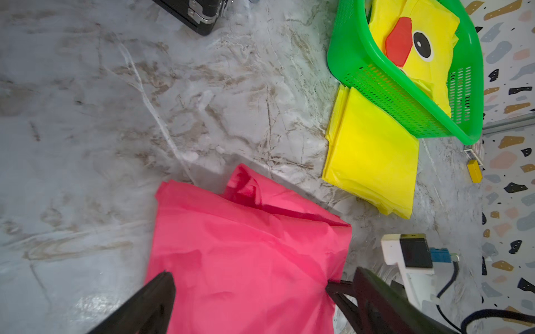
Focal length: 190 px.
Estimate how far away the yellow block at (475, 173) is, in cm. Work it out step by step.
Physical size ≈ 6.6 cm
Endpoints: (471, 160), (478, 182)
Size in the image = √((478 - 471)² + (182 - 160)²) = 23 px
Depth = focal length × physical size / size in the image = 190 × 6.6 / 23 = 54.5 cm
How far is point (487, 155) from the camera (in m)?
0.64
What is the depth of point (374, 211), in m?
0.36
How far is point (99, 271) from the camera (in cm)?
17.8
